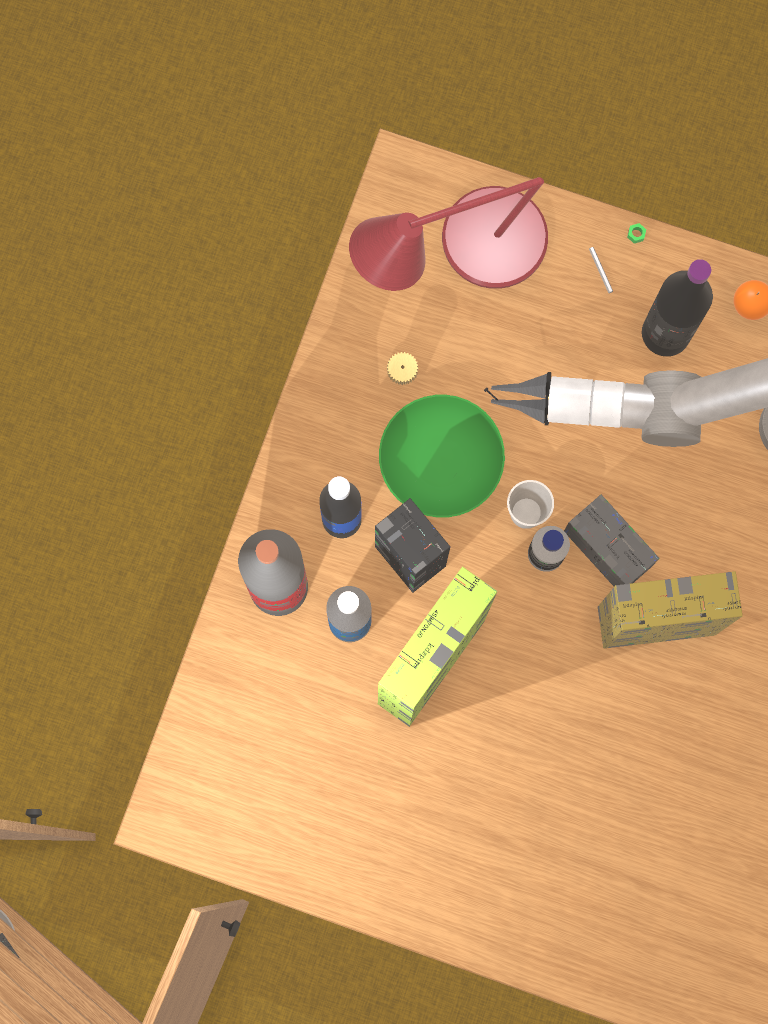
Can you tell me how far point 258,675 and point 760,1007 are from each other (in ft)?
2.85

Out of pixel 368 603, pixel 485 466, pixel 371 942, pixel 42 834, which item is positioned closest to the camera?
pixel 368 603

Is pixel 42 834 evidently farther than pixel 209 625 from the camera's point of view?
Yes

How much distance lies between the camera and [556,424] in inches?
110.39

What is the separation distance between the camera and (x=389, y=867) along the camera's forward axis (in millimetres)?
2675

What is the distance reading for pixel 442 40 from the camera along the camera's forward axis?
385.0cm

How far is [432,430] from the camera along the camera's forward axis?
2795mm

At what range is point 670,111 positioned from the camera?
150.51 inches

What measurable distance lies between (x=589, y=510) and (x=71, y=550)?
131.3 cm

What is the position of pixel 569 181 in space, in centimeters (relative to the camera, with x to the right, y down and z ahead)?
(38.2, -68.0, 379.2)

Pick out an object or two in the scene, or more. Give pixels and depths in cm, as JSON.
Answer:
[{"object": "box", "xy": [411, 545], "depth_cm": 259.0}]

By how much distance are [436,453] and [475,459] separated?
60 mm

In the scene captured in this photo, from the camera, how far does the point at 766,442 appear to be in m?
2.78

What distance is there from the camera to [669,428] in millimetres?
2635

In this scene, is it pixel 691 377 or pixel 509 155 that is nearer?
pixel 691 377

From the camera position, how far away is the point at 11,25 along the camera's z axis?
12.635 ft

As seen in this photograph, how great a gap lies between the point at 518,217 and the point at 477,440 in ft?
1.18

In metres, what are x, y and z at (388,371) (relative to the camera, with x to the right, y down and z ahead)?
(0.007, -0.214, 2.801)
